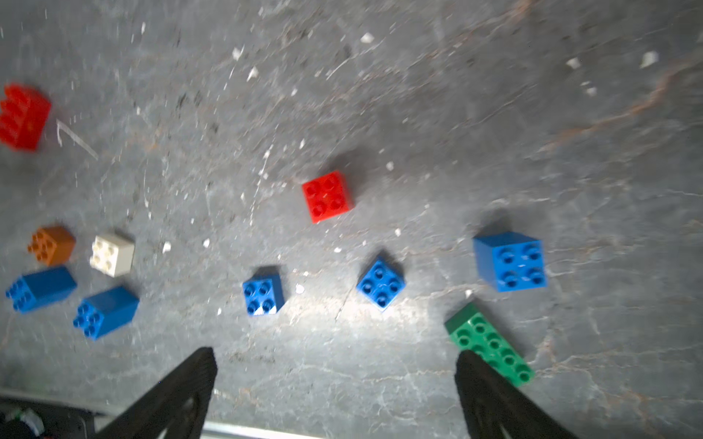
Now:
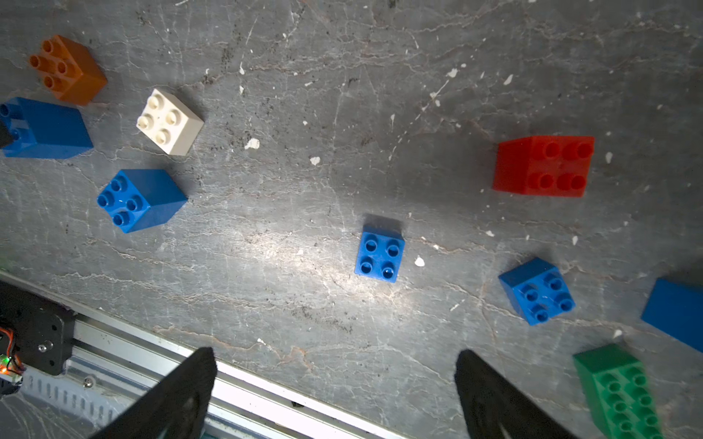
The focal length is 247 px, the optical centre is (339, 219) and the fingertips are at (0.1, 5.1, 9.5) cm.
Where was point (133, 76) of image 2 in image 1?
[89, 232]
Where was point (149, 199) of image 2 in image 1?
[104, 311]
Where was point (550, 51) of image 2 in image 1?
[318, 116]
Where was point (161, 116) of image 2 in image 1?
[102, 253]
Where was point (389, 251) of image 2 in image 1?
[260, 291]
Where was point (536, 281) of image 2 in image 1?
[370, 276]
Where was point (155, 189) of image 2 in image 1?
[109, 303]
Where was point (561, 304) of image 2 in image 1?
[391, 287]
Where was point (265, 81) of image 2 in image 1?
[161, 204]
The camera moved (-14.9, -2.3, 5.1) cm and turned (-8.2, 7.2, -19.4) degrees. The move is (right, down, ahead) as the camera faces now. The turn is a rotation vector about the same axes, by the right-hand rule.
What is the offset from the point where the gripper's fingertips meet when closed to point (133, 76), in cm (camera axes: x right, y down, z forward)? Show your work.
Match in image 1: (89, 232)
Lens distortion: small
Corrected for the turn = (89, 232) rotated by (8.2, -7.2, 19.4) degrees = (26, 91)
Disparity in x = 26 - 133 = -107 px
Pixels from centre = 26 - 339 = -313 px
Depth = (focal length * move right - pixels from centre * move ahead) / disparity = (247 * (-14.9) - (-313) * 5.1) / (-107) = (-3680.3 - (-1596.3)) / (-107) = -2084 / (-107) = 19.5 cm
Right of the camera ~ -16.3 cm
Down from the camera ~ -10.7 cm
From the fingertips = (right, down, depth) - fingertips = (-16.3, -10.7, 19.5) - (0.1, 5.1, 9.5) = (-16.4, -15.8, 10.0) cm
Is that point where the fingertips would close? no
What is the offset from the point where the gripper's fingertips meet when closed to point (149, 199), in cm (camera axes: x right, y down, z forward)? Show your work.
Match in image 1: (104, 311)
Lens distortion: small
Corrected for the turn = (104, 311) rotated by (8.2, -7.2, 19.4) degrees = (28, 186)
Disparity in x = 28 - 149 = -121 px
Pixels from centre = 28 - 339 = -311 px
Depth = (focal length * move right - pixels from centre * move ahead) / disparity = (247 * (-14.9) - (-311) * 5.1) / (-121) = (-3680.3 - (-1586.1)) / (-121) = -2094.2 / (-121) = 17.3 cm
Right of the camera = (x - centre x) * depth / focal length = (149 - 339) * 17.3 / 247 = -13.3 cm
Down from the camera = (y - centre y) * depth / focal length = (199 - 219) * 17.3 / 247 = -1.4 cm
From the fingertips = (right, down, depth) - fingertips = (-13.3, -1.4, 17.3) - (0.1, 5.1, 9.5) = (-13.4, -6.5, 7.8) cm
Is that point where the fingertips would close? no
